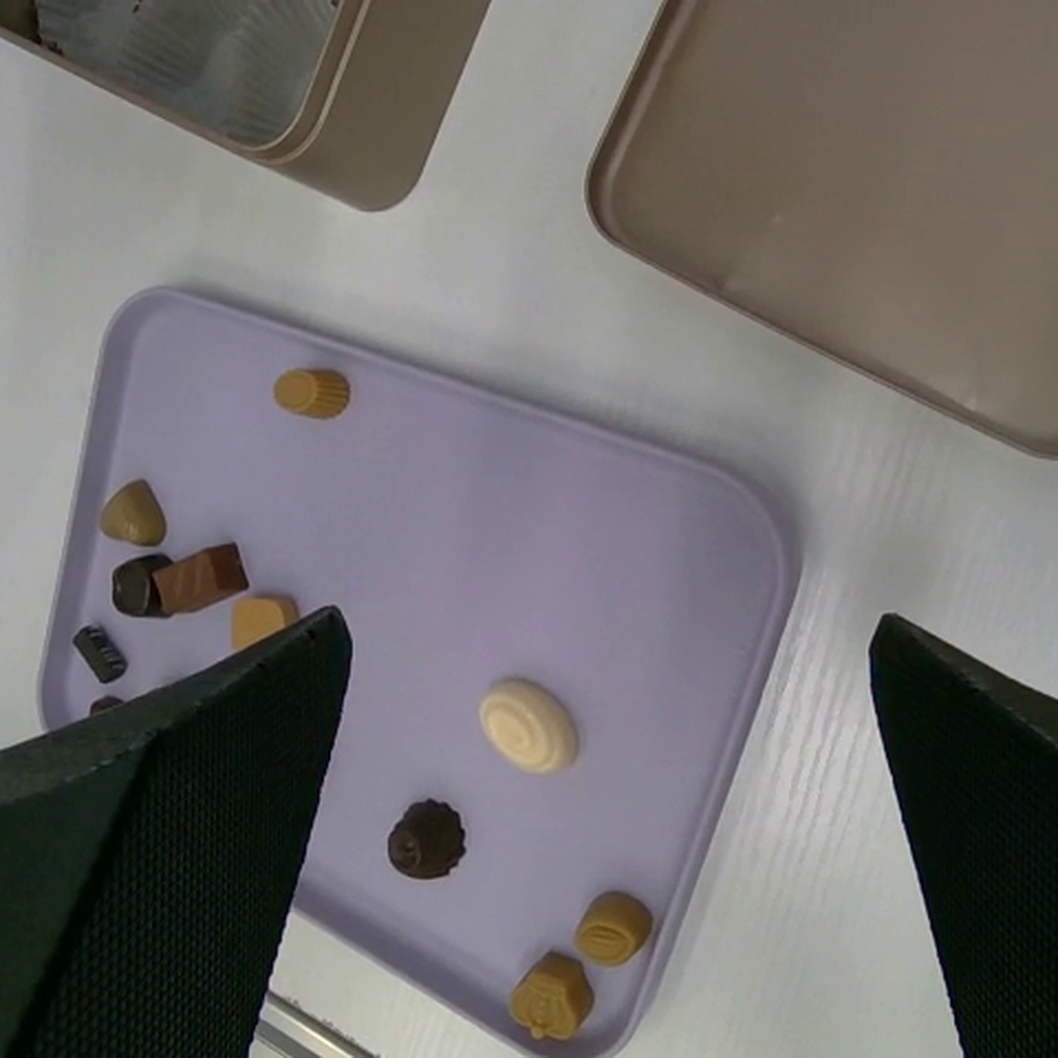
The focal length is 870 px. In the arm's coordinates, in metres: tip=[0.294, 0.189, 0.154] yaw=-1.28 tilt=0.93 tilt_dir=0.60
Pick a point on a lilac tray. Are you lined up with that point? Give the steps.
Lilac tray: at (494, 538)
Going straight down, the gripper lands at: (775, 582)
Offset right in the picture ≈ -0.102 m
Offset up in the picture ≈ 0.013 m
Picture right, in the arm's axes = (cos(yaw), sin(yaw)) = (cos(-1.28), sin(-1.28)) = (0.287, -0.958)
Picture up, in the arm's axes = (-sin(yaw), cos(yaw)) = (0.958, 0.287)
Move = offset right × picture right + offset up × picture up = -0.102 × (0.287, -0.958) + 0.013 × (0.958, 0.287) = (-0.017, 0.101) m
Goal = tip + move = (0.294, 0.189) + (-0.017, 0.101) = (0.277, 0.290) m
Distance to move = √((-0.017)² + 0.101²) = 0.102 m
Lined up (within 0.02 m)? 0.102 ≥ 0.02, so no
